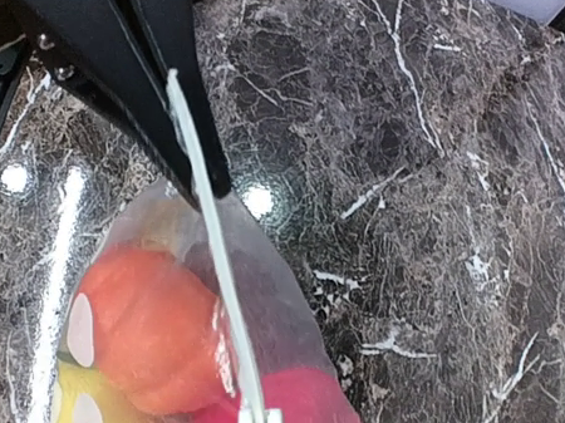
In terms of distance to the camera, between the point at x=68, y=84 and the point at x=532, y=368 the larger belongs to the point at x=532, y=368.
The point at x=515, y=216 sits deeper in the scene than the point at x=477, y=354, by 2.3 inches.
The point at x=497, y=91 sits 18.1 inches from the camera.
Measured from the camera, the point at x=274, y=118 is 15.3 inches away.
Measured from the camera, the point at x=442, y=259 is 14.6 inches away.
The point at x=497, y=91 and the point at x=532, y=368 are 12.4 inches apart.
